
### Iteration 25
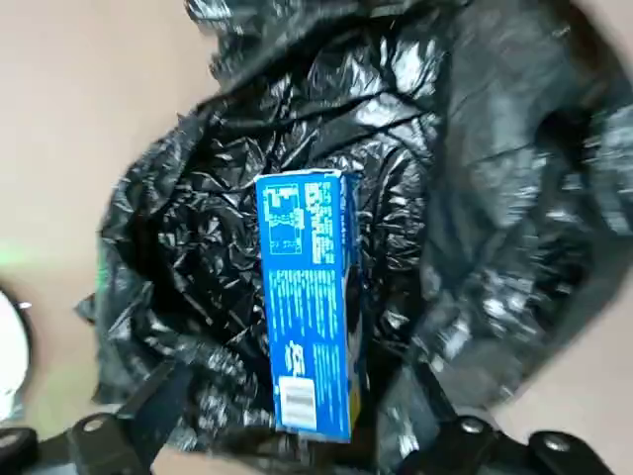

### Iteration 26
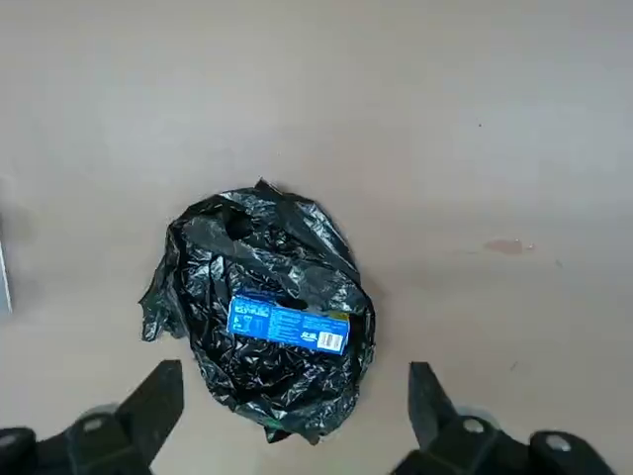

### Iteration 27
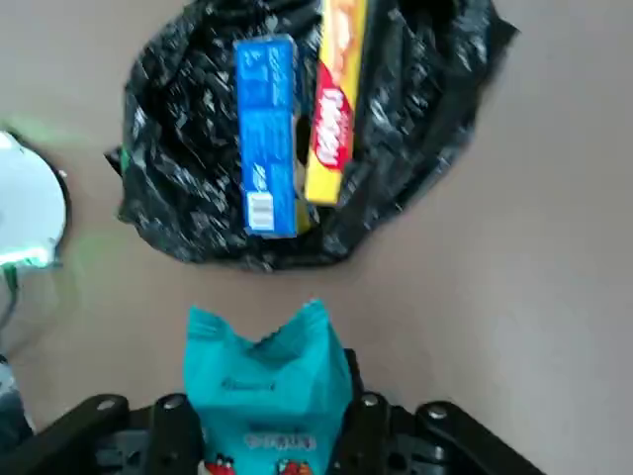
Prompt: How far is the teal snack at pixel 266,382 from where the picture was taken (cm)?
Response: Around 10.4 centimetres

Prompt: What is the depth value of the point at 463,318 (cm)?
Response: Around 40.0 centimetres

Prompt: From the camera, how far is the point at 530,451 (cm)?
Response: Around 41.1 centimetres

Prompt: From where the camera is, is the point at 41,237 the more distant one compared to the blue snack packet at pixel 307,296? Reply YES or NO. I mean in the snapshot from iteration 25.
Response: YES

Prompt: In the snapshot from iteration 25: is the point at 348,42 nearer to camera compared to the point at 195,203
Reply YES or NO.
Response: YES

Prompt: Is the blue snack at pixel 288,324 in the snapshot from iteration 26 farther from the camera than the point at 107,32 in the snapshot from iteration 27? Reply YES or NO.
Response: YES

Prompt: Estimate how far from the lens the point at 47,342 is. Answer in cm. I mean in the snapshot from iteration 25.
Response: Around 40.9 centimetres

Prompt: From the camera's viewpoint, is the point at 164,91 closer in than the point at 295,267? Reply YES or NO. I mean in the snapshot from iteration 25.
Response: NO

